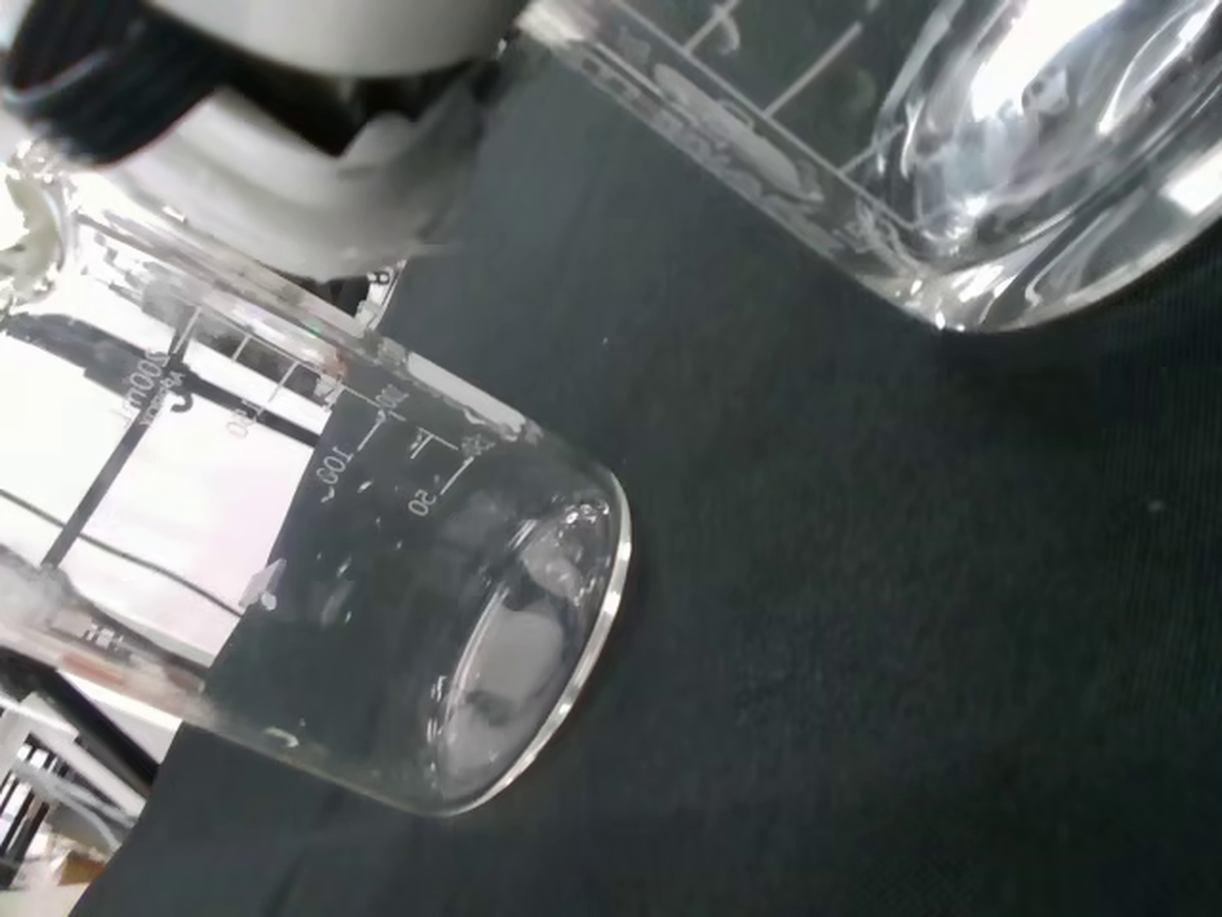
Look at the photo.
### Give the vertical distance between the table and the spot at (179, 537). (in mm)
58

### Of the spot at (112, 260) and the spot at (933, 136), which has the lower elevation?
spot at (933, 136)

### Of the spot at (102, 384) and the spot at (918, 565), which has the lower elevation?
spot at (918, 565)

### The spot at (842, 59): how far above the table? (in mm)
32

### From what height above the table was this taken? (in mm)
70

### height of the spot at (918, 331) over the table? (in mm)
0

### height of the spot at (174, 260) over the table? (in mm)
75

